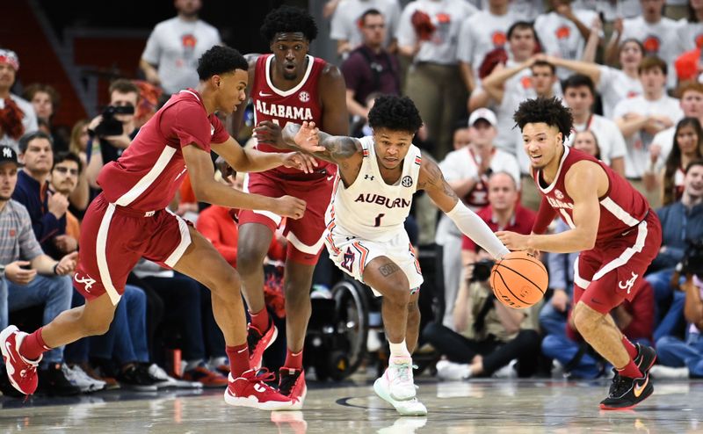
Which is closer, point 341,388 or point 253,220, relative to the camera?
point 253,220

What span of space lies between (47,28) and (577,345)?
1960cm

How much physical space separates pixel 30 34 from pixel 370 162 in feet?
80.1

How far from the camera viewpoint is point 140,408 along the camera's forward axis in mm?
13523

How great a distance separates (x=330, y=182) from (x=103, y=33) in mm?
23516

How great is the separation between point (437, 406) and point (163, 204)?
2377 mm

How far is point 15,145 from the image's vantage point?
18.9 meters

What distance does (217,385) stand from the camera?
17609mm

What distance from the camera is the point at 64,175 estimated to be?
17.1 m

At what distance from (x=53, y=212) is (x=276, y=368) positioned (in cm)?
258

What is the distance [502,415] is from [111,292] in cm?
228

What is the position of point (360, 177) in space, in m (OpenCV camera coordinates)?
(0.05, -0.23, 12.77)

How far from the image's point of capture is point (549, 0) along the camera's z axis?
2436 centimetres

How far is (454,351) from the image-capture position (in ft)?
62.4

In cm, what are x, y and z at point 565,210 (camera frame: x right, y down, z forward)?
(129, -4, 1360)

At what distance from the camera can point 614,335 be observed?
13562 mm

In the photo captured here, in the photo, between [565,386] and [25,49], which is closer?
[565,386]

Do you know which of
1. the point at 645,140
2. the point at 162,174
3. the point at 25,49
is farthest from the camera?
the point at 25,49

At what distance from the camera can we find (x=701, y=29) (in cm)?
2402

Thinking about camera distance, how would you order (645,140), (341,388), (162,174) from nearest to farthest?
1. (162,174)
2. (341,388)
3. (645,140)

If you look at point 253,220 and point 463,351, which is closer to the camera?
point 253,220

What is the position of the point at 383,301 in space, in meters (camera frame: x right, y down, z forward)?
(0.18, 0.47, 12.59)

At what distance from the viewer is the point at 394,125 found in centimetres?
1227
